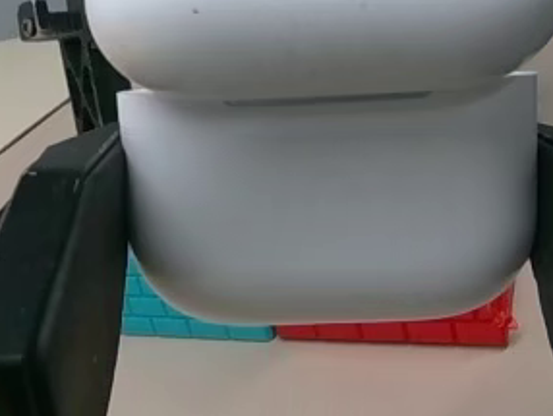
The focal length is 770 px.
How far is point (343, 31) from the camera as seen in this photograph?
0.247 ft

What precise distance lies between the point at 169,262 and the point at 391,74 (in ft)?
0.115

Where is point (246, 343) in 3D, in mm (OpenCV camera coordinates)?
(-10, 42, 249)

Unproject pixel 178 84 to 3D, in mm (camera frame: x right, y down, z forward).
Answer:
(-11, -13, 82)

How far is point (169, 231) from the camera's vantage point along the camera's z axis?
9.2cm

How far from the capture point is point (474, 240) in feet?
0.293

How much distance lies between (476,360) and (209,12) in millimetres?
167

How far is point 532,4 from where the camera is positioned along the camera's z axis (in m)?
0.075

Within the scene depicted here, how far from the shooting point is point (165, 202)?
0.297ft

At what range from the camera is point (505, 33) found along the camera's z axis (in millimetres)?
76

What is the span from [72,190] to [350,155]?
3.1 cm

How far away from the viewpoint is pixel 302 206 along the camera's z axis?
89mm

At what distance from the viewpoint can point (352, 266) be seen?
0.091 metres

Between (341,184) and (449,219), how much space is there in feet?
0.042

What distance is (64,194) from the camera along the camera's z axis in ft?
0.253

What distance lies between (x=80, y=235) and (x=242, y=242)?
0.075 feet

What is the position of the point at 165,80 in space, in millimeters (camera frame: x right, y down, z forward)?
(-12, -14, 81)

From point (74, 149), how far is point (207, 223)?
1.8 centimetres
